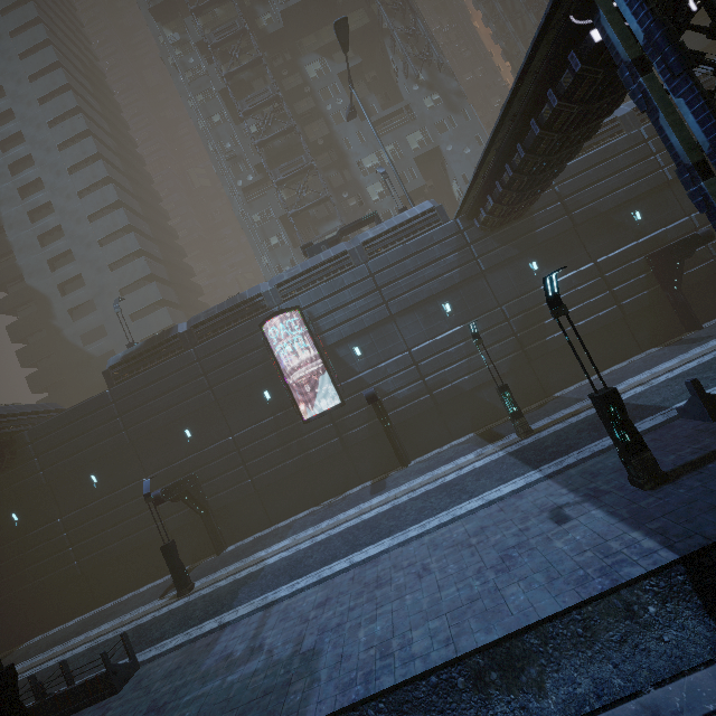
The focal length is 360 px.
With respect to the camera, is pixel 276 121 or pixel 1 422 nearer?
pixel 1 422

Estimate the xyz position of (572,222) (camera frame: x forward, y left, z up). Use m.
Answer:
(21.38, -12.79, 8.12)

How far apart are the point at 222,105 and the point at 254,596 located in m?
44.6

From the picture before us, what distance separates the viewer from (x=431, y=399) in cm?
2116

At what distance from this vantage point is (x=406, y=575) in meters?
9.80

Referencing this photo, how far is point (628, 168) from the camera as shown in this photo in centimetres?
2138

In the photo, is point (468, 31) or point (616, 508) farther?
point (468, 31)

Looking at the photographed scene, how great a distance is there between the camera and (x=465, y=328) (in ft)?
69.7

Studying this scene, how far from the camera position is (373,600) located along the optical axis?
9.42 m

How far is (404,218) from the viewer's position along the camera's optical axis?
73.6 ft

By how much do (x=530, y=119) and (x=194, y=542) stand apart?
27.2 m

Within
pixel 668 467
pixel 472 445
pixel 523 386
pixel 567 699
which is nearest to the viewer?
pixel 567 699

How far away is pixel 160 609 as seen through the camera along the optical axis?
54.3ft

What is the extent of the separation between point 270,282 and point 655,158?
2445cm

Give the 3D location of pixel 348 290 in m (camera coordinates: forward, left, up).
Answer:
(21.86, 0.58, 4.13)

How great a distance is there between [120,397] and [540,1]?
59.2 metres

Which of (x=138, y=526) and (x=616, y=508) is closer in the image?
(x=616, y=508)

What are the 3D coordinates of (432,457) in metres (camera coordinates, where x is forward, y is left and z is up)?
(19.95, -4.15, -5.52)

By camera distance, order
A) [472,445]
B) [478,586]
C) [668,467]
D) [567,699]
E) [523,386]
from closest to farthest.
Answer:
[567,699]
[478,586]
[668,467]
[472,445]
[523,386]

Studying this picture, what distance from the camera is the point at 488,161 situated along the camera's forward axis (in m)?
16.7

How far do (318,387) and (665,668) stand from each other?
718 inches

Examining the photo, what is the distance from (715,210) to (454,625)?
36.9ft

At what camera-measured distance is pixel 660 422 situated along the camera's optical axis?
11.5 m
